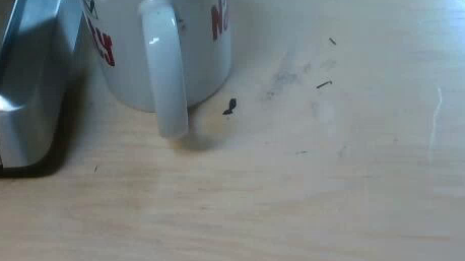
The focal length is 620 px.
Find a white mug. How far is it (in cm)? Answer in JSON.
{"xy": [156, 24], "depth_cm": 29.1}
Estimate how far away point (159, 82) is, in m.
0.296
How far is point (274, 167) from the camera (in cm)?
33.2
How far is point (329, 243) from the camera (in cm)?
30.1
